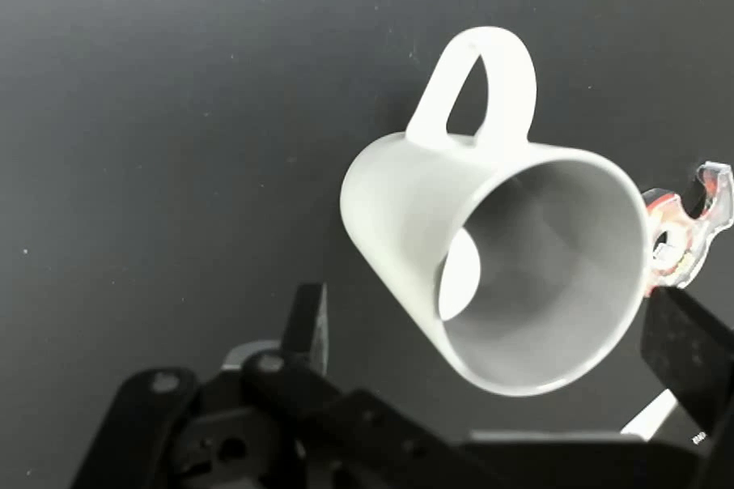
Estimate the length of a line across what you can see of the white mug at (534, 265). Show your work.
Actual size ≈ 12.5 cm
Opposite edges: (414, 114), (605, 355)
Size in the image = √((605 - 414)² + (355 - 114)²) = 308 px
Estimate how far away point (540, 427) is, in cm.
39.0
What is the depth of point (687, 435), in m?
0.703
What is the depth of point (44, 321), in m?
0.268
